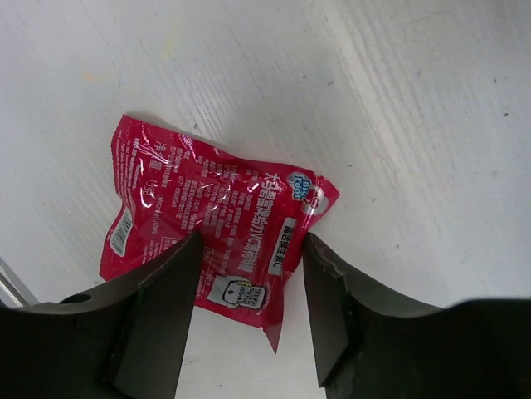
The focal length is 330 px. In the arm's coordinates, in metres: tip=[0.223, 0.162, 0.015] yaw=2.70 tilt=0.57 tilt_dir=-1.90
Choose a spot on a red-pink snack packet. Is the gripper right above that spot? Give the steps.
Red-pink snack packet: at (253, 209)
Spot straight below the gripper: (252, 240)
Offset right in the picture ≈ 0.002 m
Offset up in the picture ≈ 0.019 m
Picture right, in the arm's axes = (cos(yaw), sin(yaw)) = (cos(2.70), sin(2.70)) = (-0.904, 0.427)
Picture up, in the arm's axes = (-sin(yaw), cos(yaw)) = (-0.427, -0.904)
Move = offset right × picture right + offset up × picture up = 0.002 × (-0.904, 0.427) + 0.019 × (-0.427, -0.904) = (-0.010, -0.016) m
Target = tip + move = (0.223, 0.162) + (-0.010, -0.016) = (0.213, 0.146) m
Length of the move = √((-0.010)² + (-0.016)²) = 0.019 m
Lined up (within 0.02 m)? 0.019 < 0.02, so yes
